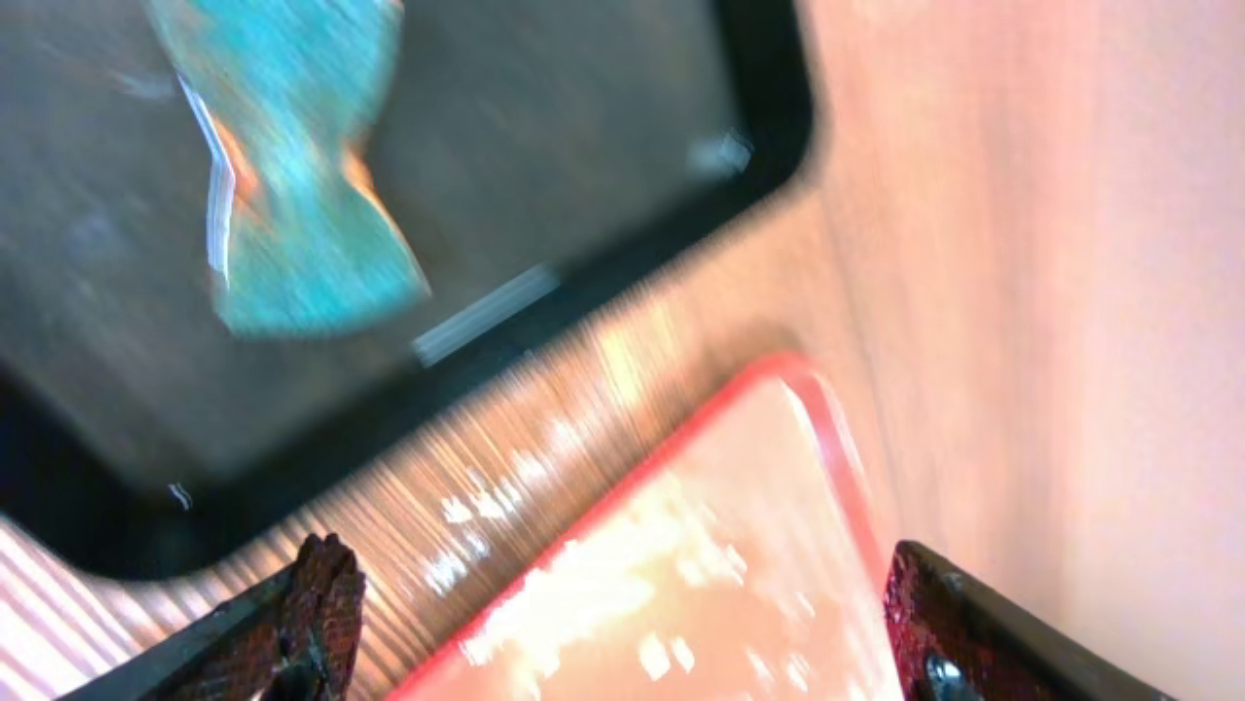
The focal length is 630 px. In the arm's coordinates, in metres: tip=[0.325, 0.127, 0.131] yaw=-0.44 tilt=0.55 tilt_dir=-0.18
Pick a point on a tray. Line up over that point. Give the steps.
Tray: at (594, 125)
Spot straight below the gripper: (403, 331)
Gap right in the image ≈ 0.075 m
Gap up in the image ≈ 0.067 m
Image right, in the arm's axes = (cos(yaw), sin(yaw)) = (cos(-0.44), sin(-0.44)) = (0.905, -0.426)
Image up, in the arm's axes = (-sin(yaw), cos(yaw)) = (0.426, 0.905)
Move = gap right × image right + gap up × image up = 0.075 × (0.905, -0.426) + 0.067 × (0.426, 0.905) = (0.096, 0.029) m
Target = tip + move = (0.325, 0.127) + (0.096, 0.029) = (0.421, 0.156) m
Distance to move = √(0.096² + 0.029²) = 0.100 m
Lined up already (within 0.02 m)? 0.100 ≥ 0.02, so no
